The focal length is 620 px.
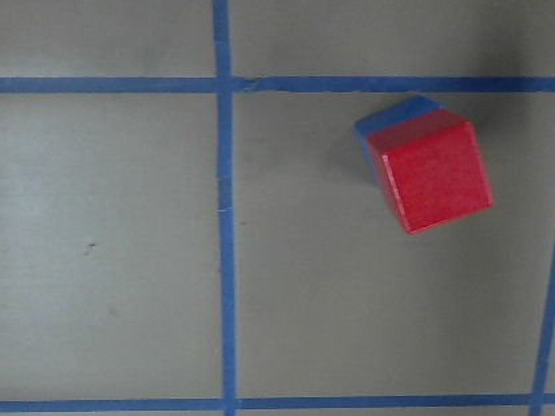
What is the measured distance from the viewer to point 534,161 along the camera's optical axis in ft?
1.393

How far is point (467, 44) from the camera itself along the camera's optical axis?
0.401 metres

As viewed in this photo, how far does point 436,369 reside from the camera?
0.468 meters

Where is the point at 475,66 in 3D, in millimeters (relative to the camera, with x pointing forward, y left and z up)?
(405, -128, 91)

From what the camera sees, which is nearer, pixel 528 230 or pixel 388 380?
pixel 528 230

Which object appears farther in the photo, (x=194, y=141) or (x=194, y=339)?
(x=194, y=339)

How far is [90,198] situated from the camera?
41.9 centimetres

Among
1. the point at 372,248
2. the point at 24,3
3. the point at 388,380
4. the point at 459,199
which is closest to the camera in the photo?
the point at 459,199

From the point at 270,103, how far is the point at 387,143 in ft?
0.327

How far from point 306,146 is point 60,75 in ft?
0.539

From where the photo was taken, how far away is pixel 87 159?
1.350 ft

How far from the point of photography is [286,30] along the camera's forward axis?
1.291ft

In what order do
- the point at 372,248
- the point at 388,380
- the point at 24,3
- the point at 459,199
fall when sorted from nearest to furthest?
the point at 459,199, the point at 24,3, the point at 372,248, the point at 388,380

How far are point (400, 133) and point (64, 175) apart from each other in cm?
22.2

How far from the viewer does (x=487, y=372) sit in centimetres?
47.1

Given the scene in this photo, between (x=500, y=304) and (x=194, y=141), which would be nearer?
(x=194, y=141)

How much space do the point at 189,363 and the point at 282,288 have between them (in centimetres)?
9.1

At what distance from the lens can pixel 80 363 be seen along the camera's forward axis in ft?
1.490

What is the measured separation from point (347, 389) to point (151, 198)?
0.205 m

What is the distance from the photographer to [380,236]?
1.429ft

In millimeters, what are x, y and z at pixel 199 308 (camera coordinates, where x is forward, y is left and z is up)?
(446, 56, -72)

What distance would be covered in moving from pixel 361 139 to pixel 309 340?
6.23 inches

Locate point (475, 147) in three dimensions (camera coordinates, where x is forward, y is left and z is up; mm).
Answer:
(322, -102, 31)
